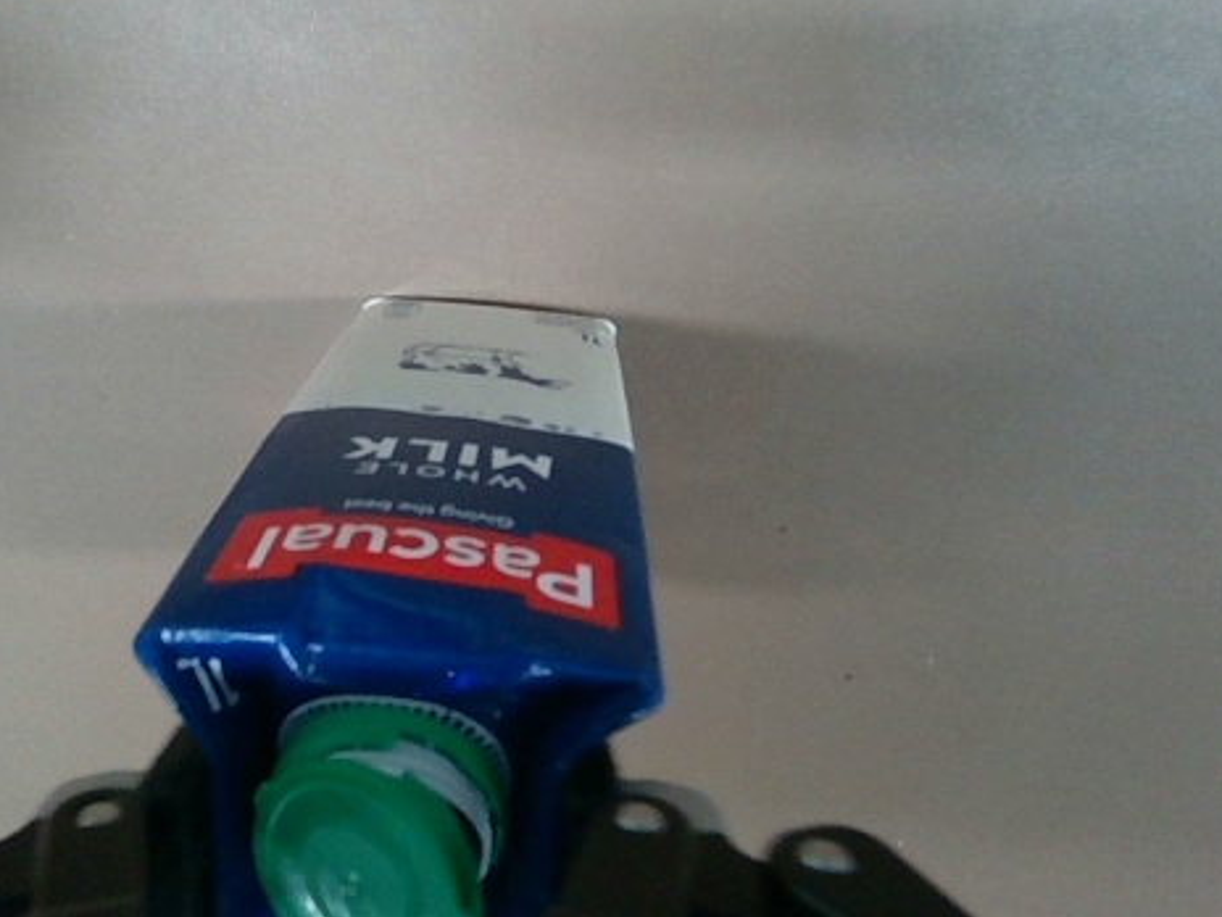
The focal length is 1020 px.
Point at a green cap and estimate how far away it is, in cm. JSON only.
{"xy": [370, 868], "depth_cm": 11.9}
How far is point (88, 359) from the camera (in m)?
0.319
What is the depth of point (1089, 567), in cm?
31.1
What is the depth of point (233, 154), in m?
0.295
